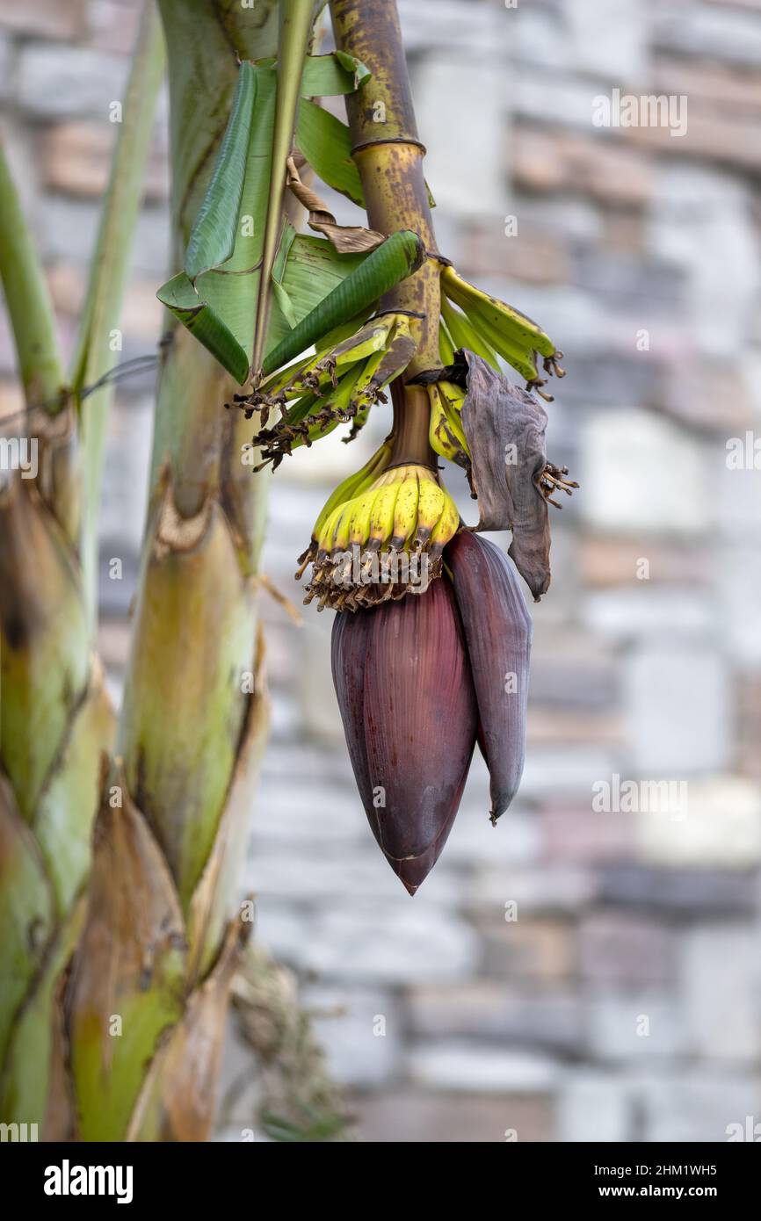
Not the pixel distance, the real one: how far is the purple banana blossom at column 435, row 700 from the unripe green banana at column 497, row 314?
24.2 centimeters
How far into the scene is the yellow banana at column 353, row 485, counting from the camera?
114.3 centimeters
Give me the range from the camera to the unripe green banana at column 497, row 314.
114.4 centimeters
